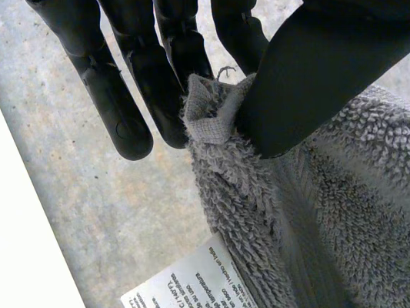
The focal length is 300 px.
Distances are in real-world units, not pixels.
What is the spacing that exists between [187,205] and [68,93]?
362 mm

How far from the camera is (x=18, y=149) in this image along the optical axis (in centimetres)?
66.6

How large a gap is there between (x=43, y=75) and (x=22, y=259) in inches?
15.26

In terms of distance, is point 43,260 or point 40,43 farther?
point 40,43

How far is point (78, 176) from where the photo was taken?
654mm

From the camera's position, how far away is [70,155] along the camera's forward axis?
26.02 inches

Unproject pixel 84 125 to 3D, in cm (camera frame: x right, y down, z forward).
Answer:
(-26.1, -6.1, 66.9)

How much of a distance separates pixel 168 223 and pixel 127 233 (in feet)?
0.289

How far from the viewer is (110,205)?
0.643 metres

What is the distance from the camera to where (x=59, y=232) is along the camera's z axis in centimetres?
63.9

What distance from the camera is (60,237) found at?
2.093ft

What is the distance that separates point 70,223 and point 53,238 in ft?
0.136

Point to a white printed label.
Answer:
(192, 294)

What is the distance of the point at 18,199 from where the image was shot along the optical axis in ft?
2.028

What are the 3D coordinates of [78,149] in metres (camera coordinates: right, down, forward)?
(-0.271, -0.011, 0.663)

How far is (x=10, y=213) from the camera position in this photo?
59.3 cm
